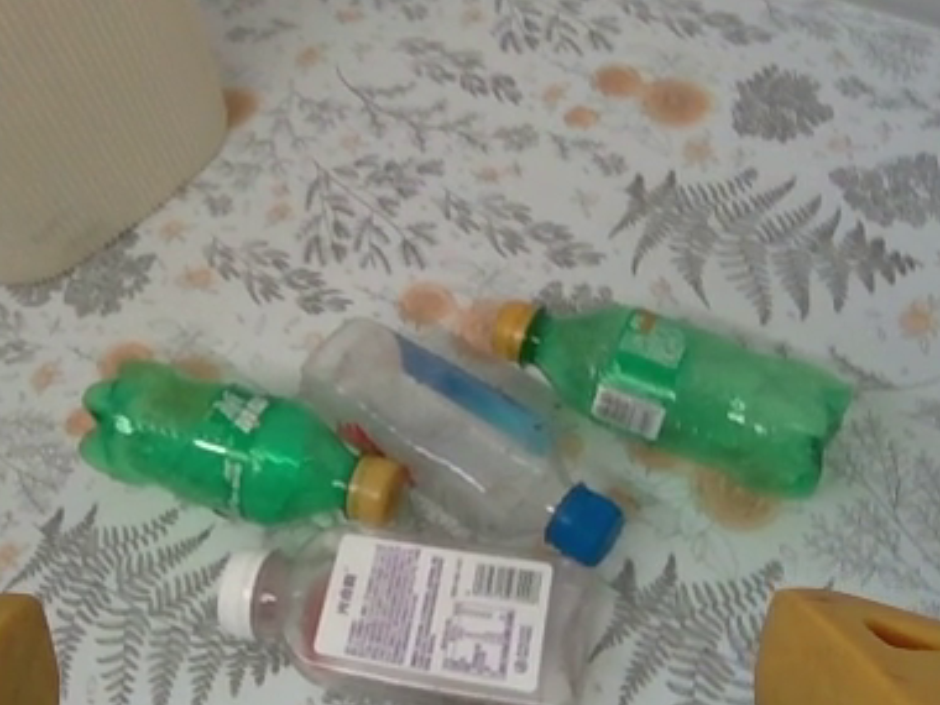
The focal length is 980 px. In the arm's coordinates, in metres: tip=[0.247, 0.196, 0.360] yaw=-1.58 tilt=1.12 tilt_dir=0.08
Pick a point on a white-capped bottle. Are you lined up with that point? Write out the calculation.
White-capped bottle: at (424, 617)
Going straight down, the gripper lands: below the picture
Error right in the picture ≈ -0.045 m
Error up in the picture ≈ 0.106 m
Picture right, in the arm's axes = (cos(yaw), sin(yaw)) = (cos(-1.58), sin(-1.58)) = (-0.009, -1.000)
Picture up, in the arm's axes = (-sin(yaw), cos(yaw)) = (1.000, -0.009)
Move = error right × picture right + error up × picture up = -0.045 × (-0.009, -1.000) + 0.106 × (1.000, -0.009) = (0.106, 0.044) m
New position = tip + move = (0.247, 0.196) + (0.106, 0.044) = (0.353, 0.240) m
Length of the move = √(0.106² + 0.044²) = 0.115 m
Lined up (within 0.02 m)? 0.115 ≥ 0.02, so no
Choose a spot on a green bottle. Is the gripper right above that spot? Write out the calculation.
Green bottle: at (213, 439)
Going straight down, the gripper lands: below the picture
Error right in the picture ≈ -0.138 m
Error up in the picture ≈ 0.187 m
Picture right, in the arm's axes = (cos(yaw), sin(yaw)) = (cos(-1.58), sin(-1.58)) = (-0.009, -1.000)
Picture up, in the arm's axes = (-sin(yaw), cos(yaw)) = (1.000, -0.009)
Move = error right × picture right + error up × picture up = -0.138 × (-0.009, -1.000) + 0.187 × (1.000, -0.009) = (0.188, 0.136) m
New position = tip + move = (0.247, 0.196) + (0.188, 0.136) = (0.435, 0.332) m
Length of the move = √(0.188² + 0.136²) = 0.232 m
Lined up (within 0.02 m)? 0.232 ≥ 0.02, so no
